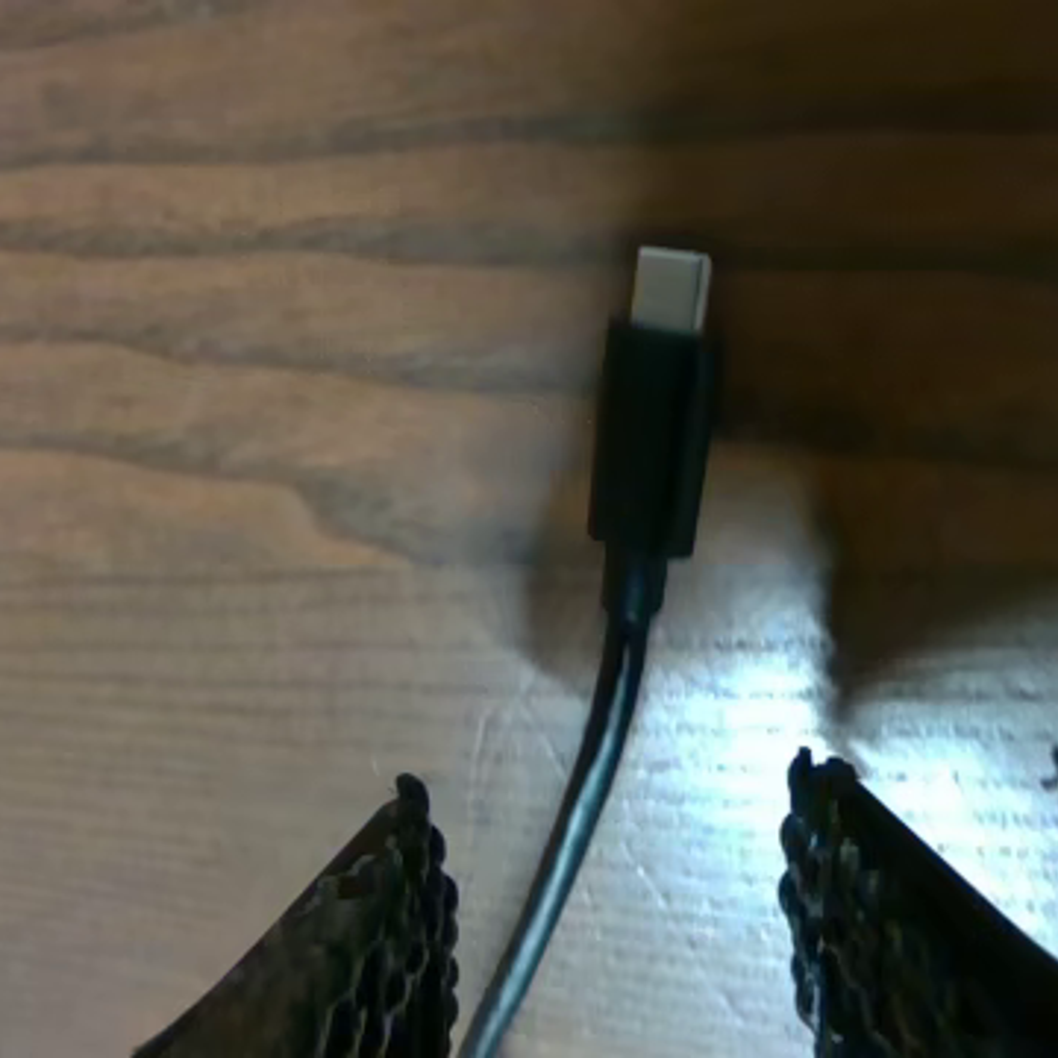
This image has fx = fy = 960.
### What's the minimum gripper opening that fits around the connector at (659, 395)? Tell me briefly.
Somewhere near 11 millimeters.

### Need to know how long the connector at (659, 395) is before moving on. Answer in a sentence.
I make the connector at (659, 395) about 38 millimeters.

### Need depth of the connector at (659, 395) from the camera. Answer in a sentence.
The depth is 91 millimeters.

